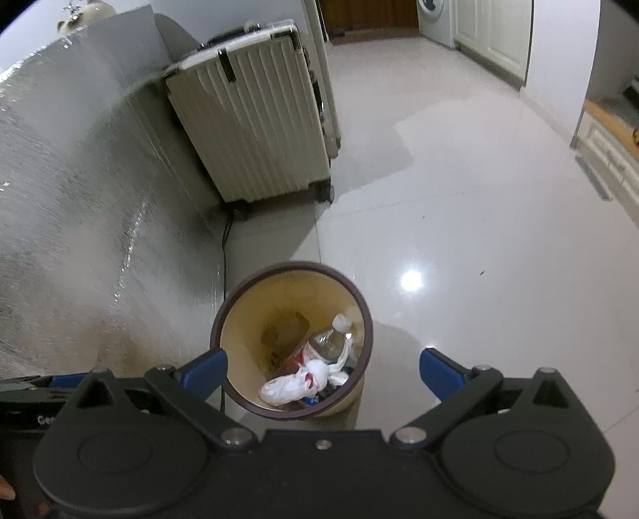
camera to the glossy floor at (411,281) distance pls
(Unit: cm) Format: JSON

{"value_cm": 71.7}

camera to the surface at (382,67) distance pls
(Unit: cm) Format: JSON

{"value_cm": 150.0}

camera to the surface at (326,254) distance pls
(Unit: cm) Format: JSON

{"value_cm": 80.9}

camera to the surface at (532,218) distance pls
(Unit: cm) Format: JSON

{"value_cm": 74.1}

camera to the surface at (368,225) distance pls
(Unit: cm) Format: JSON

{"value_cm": 83.5}

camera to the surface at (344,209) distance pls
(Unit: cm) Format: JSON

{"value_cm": 88.4}

